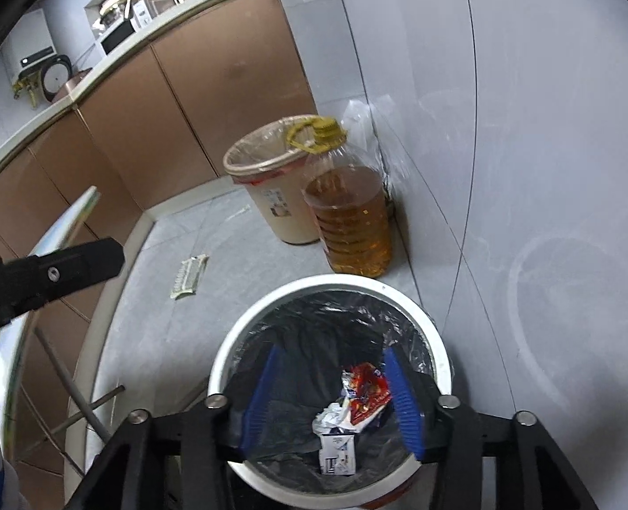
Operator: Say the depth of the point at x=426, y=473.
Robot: about 31.8 centimeters
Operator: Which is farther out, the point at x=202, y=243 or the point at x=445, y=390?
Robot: the point at x=202, y=243
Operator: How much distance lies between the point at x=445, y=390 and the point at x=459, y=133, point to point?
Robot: about 21.4 centimeters
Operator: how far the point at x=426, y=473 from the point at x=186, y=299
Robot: about 75.8 centimeters
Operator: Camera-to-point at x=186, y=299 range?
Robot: about 75.6 centimeters
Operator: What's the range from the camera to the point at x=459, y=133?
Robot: about 17.7 centimeters
